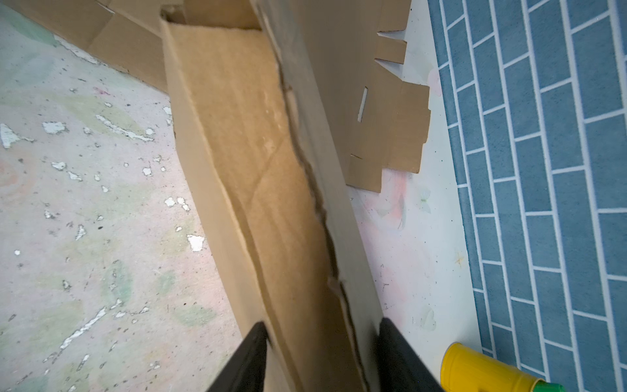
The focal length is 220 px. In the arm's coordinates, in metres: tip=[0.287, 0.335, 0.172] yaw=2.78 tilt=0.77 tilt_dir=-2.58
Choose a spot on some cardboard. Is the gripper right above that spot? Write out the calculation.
Cardboard: at (258, 157)
Going straight down, the gripper lands at: (316, 331)
Error right in the picture ≈ -0.029 m
Error up in the picture ≈ 0.064 m
Picture right, in the arm's axes = (cos(yaw), sin(yaw)) = (cos(2.78), sin(2.78)) = (-0.935, 0.354)
Picture up, in the arm's axes = (-sin(yaw), cos(yaw)) = (-0.354, -0.935)
Move = error right * picture right + error up * picture up = -0.029 * (-0.935, 0.354) + 0.064 * (-0.354, -0.935) = (0.004, -0.070) m
Target = tip + move = (0.287, 0.335) + (0.004, -0.070) = (0.291, 0.265) m
Distance to move = sqrt(0.004^2 + (-0.070)^2) = 0.070 m
Lined up (within 0.02 m)? 0.070 >= 0.02, so no
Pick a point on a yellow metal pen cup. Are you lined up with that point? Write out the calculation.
Yellow metal pen cup: at (471, 372)
Going straight down, the gripper lands at: (316, 331)
Error right in the picture ≈ 0.357 m
Error up in the picture ≈ -0.170 m
Picture right, in the arm's axes = (cos(yaw), sin(yaw)) = (cos(2.78), sin(2.78)) = (-0.935, 0.354)
Picture up, in the arm's axes = (-sin(yaw), cos(yaw)) = (-0.354, -0.935)
Move = error right * picture right + error up * picture up = 0.357 * (-0.935, 0.354) + (-0.170) * (-0.354, -0.935) = (-0.274, 0.285) m
Target = tip + move = (0.287, 0.335) + (-0.274, 0.285) = (0.013, 0.620) m
Distance to move = sqrt((-0.274)^2 + 0.285^2) = 0.395 m
Lined up (within 0.02 m)? 0.395 >= 0.02, so no
